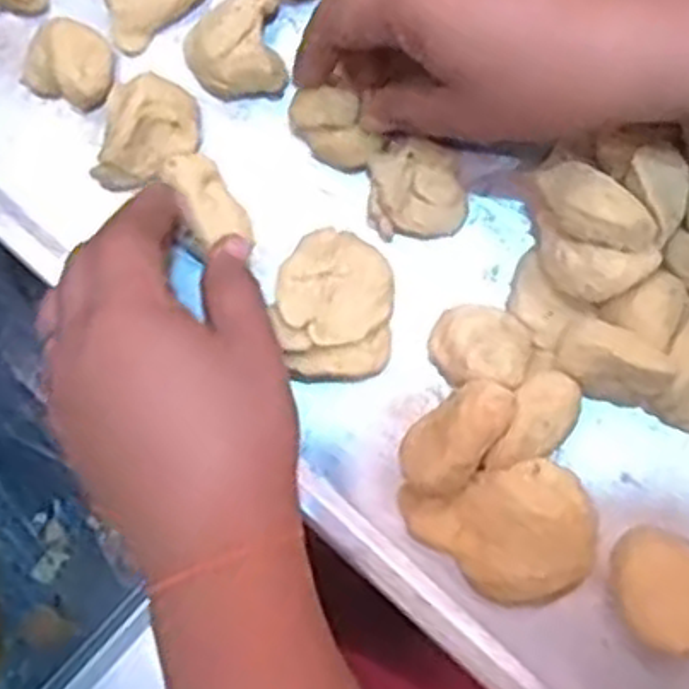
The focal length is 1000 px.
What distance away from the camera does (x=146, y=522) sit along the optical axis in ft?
1.051

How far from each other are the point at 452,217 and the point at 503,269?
0.094 ft

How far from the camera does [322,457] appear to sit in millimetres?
388

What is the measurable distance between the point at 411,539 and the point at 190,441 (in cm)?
10.7

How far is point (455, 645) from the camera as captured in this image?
376 millimetres

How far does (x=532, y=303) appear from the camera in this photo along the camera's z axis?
37.4 cm

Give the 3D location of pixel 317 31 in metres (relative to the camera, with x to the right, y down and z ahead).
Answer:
(-0.010, -0.110, 0.346)

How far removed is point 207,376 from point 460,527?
4.52 inches

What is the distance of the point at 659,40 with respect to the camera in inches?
11.96

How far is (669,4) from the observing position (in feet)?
1.000

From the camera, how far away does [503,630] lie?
375 millimetres

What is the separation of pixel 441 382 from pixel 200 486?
0.376 ft

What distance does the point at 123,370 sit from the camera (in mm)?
320

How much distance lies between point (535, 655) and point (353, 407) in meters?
0.112

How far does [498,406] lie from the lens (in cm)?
36.0

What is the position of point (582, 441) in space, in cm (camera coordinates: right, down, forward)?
(9.2, 3.7, 38.6)

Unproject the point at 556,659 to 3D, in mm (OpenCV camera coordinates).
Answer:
(78, 113, 373)
